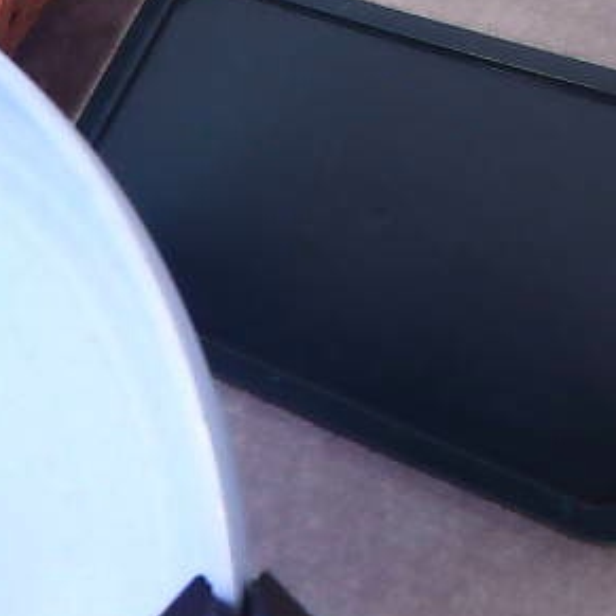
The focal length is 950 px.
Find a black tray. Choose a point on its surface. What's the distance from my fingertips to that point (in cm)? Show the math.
Where the fingertips would meet: pixel (236, 603), depth ≈ 12.3 cm
Black tray: pixel (492, 255), depth ≈ 34.2 cm
Forward = object depth - fingertip depth = 34.2 - 12.3 = 21.9 cm
Right of the fingertips ≈ 9.3 cm
Down from the fingertips ≈ -7.2 cm
Distance = √(forward² + right² + down²) = √(21.9² + 9.3² + (-7.2)²) = 24.9 cm
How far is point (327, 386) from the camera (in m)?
0.34
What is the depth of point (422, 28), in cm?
37.5
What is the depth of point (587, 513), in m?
0.31
